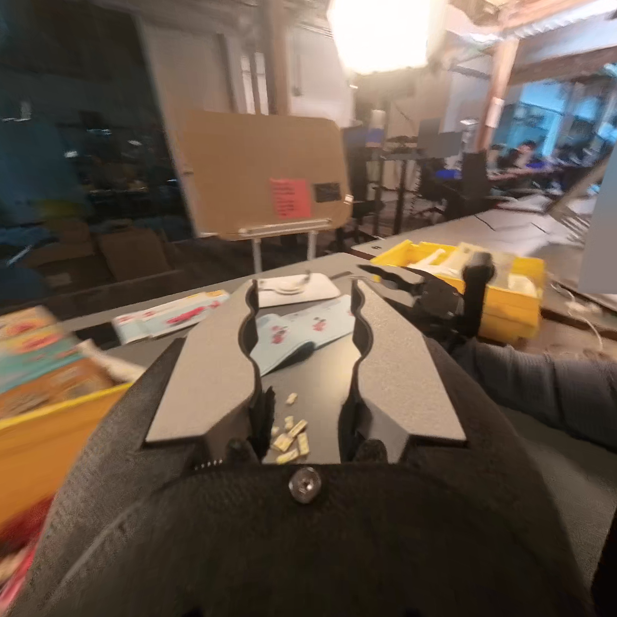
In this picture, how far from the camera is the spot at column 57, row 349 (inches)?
~14.2 inches.
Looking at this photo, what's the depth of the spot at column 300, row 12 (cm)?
~294.0 centimetres.
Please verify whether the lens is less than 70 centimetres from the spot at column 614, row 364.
Yes.
